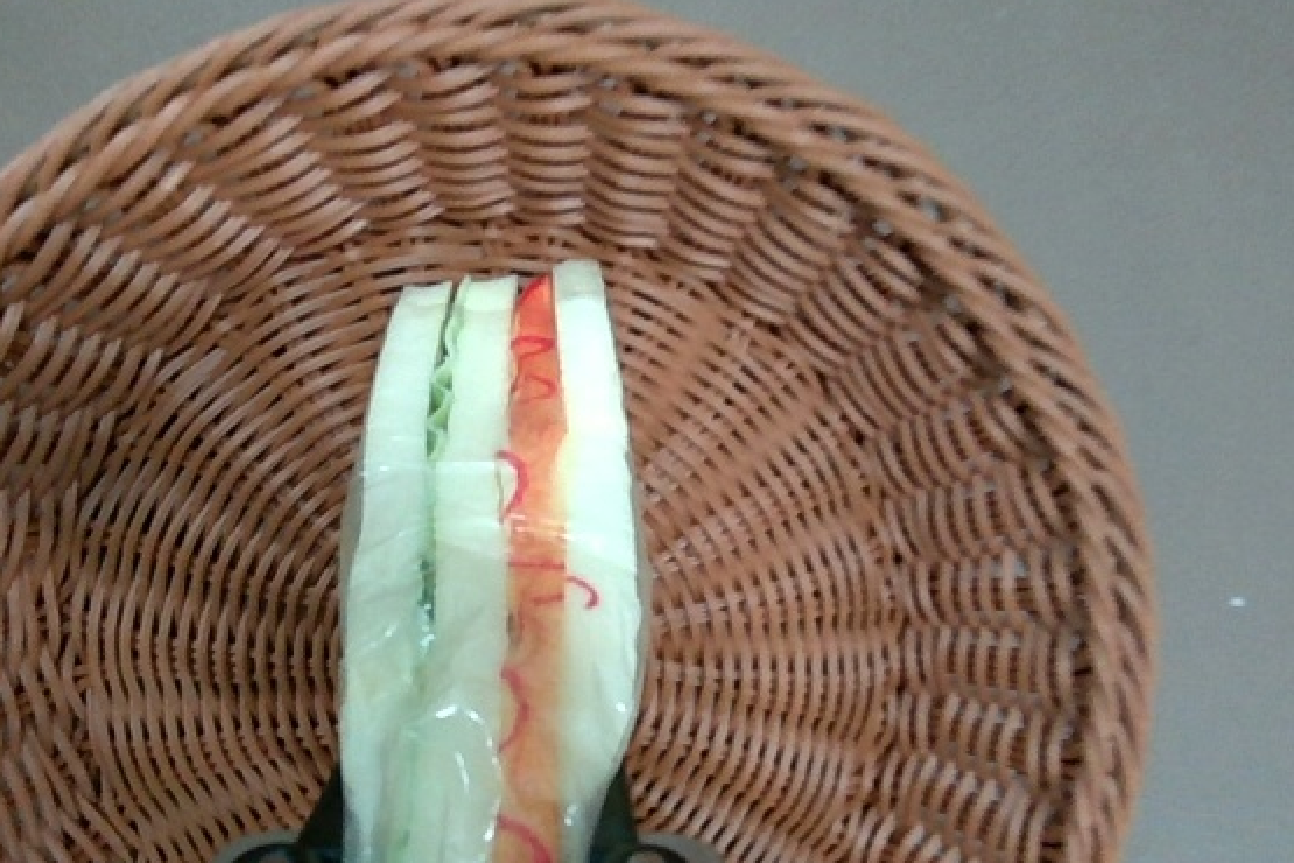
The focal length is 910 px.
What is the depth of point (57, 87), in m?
0.225
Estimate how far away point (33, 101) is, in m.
0.225
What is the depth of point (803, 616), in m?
0.235
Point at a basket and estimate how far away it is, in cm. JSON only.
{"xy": [898, 516], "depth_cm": 23.5}
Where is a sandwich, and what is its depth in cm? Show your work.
Pixel: (495, 654)
Endpoints: (344, 652), (645, 660)
Apparent size = √((645 − 344)² + (660 − 652)²) = 301 px
True size ≈ 4.8 cm
Depth = focal length × true size / apparent size = 910 × 4.8 / 301 = 14.5 cm
